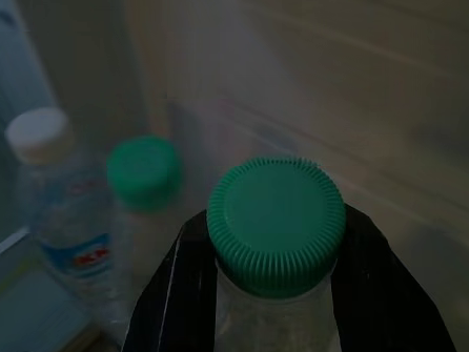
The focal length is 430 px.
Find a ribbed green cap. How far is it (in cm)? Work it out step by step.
Location: (274, 214)
Edge pixels: (276, 158), (276, 297)
Apparent size = 297 - 158 = 139 px
True size ~ 3.0 cm
Distance = focal length * true size / apparent size = 430 * 3.0 / 139 = 9.3 cm
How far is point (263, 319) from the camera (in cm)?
10.1
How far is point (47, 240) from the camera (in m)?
0.238
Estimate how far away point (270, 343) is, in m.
0.111
